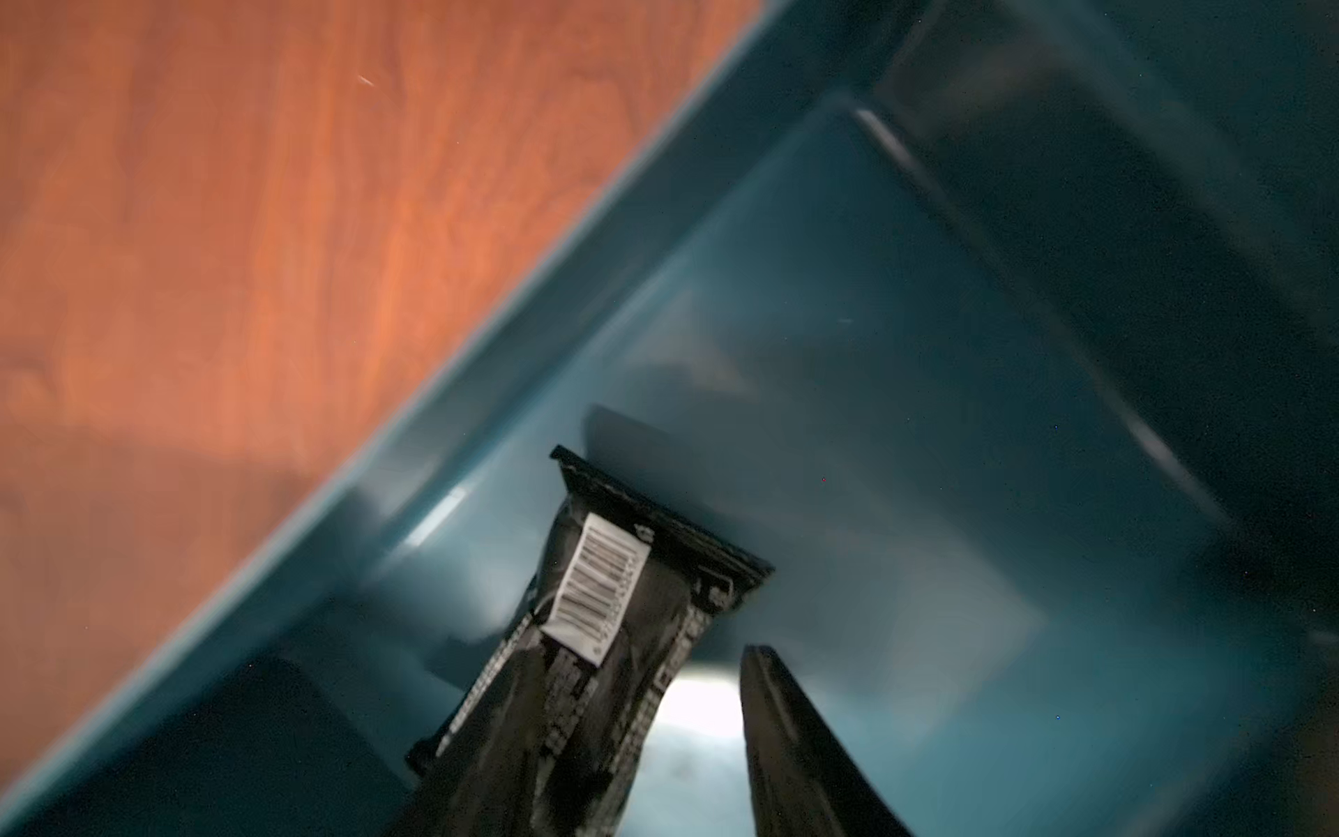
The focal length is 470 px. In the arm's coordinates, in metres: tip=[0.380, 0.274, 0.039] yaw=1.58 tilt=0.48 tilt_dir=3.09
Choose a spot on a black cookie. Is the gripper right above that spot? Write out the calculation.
Black cookie: at (602, 616)
Spot straight below the gripper: (655, 681)
Error right in the image ≈ -0.010 m
Error up in the image ≈ 0.012 m
Image right, in the arm's axes = (cos(yaw), sin(yaw)) = (cos(1.58), sin(1.58)) = (-0.009, 1.000)
Image up, in the arm's axes = (-sin(yaw), cos(yaw)) = (-1.000, -0.009)
Move = error right × image right + error up × image up = -0.010 × (-0.009, 1.000) + 0.012 × (-1.000, -0.009) = (-0.012, -0.010) m
Goal = tip + move = (0.380, 0.274) + (-0.012, -0.010) = (0.368, 0.264) m
Distance to move = √((-0.012)² + (-0.010)²) = 0.016 m
Lined up (within 0.02 m)? 0.016 < 0.02, so yes
